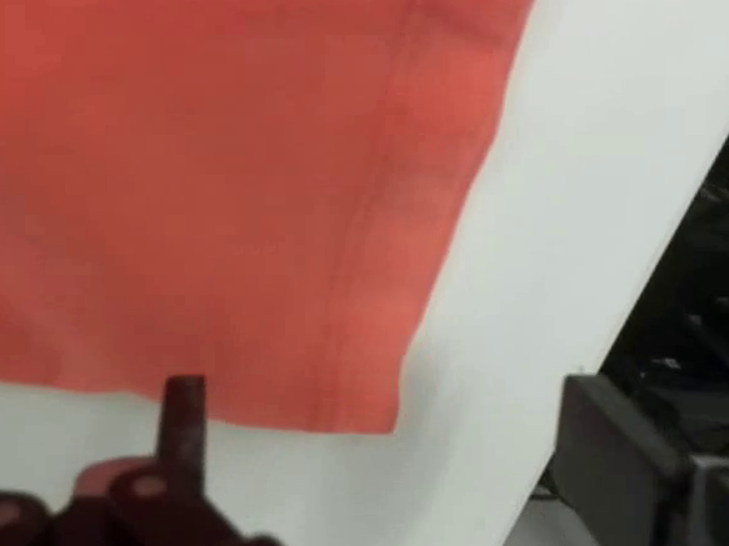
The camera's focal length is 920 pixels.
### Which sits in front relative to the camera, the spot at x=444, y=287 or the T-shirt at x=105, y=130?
The T-shirt at x=105, y=130

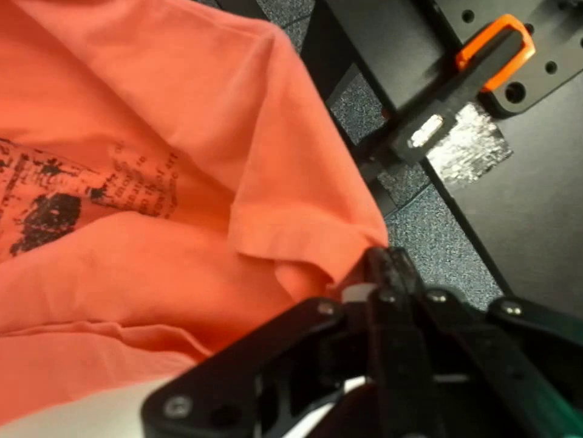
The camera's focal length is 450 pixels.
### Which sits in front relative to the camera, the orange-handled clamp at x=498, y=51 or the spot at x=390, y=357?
The spot at x=390, y=357

